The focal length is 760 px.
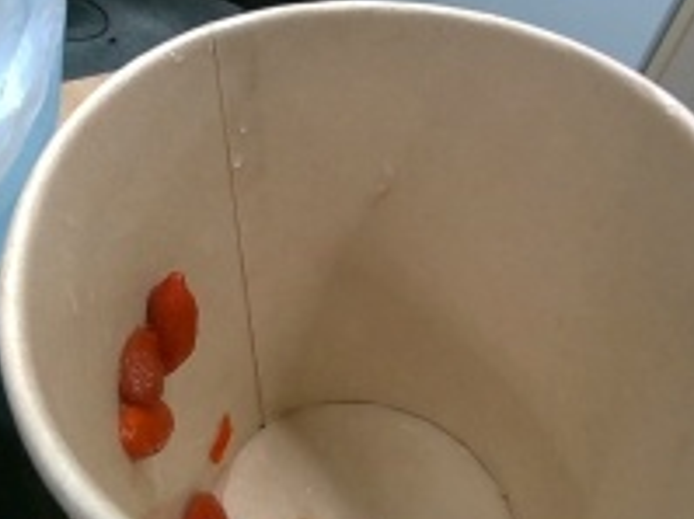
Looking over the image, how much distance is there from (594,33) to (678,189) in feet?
4.931

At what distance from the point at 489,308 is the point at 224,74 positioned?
61mm

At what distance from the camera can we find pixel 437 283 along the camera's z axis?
0.134m

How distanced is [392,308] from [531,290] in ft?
0.107

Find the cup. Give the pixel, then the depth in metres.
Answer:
(409, 315), 0.144 metres

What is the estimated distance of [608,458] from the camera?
99mm

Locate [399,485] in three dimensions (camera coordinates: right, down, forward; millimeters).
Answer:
(10, 43, 148)

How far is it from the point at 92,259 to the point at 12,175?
21.1 cm

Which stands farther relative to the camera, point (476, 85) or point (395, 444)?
point (395, 444)

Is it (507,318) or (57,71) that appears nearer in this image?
(507,318)

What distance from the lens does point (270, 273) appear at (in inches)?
5.13

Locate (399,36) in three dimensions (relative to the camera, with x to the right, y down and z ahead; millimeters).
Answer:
(7, -29, 99)

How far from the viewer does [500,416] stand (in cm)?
14.0

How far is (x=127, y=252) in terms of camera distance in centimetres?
9.1

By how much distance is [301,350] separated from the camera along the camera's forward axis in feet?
0.499

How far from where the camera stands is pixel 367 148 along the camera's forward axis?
0.380 feet

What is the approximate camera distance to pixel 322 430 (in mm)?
161

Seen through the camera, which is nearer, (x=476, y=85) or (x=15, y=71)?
(x=476, y=85)
